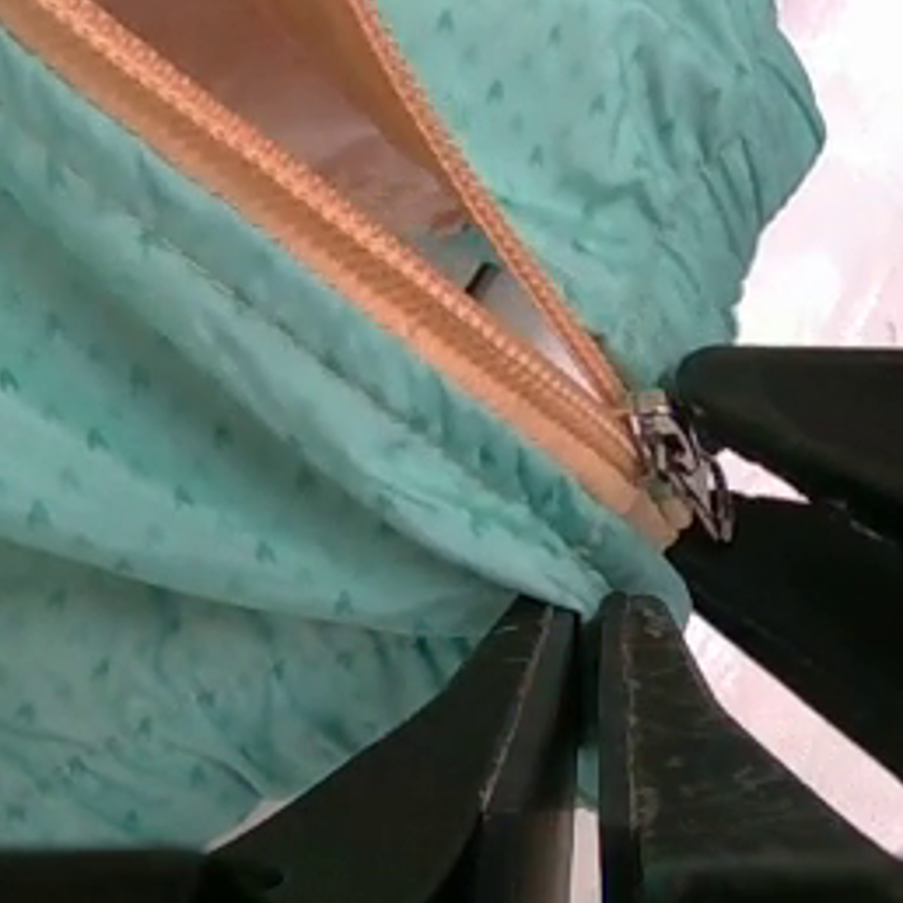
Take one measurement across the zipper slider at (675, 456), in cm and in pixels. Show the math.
True size ≈ 1.8 cm
Edge pixels: (649, 394), (711, 539)
Apparent size = √((711 − 649)² + (539 − 394)²) = 158 px
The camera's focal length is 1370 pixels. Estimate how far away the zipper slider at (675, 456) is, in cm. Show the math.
Depth = focal length × true size ÷ apparent size = 1370 × 1.8 ÷ 158 = 15.6 cm
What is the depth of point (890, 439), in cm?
14.1
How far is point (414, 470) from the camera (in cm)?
13.6
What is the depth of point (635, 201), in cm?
16.7
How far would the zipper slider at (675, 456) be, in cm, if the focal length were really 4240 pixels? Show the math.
Depth = focal length × true size ÷ apparent size = 4240 × 1.8 ÷ 158 = 48.3 cm
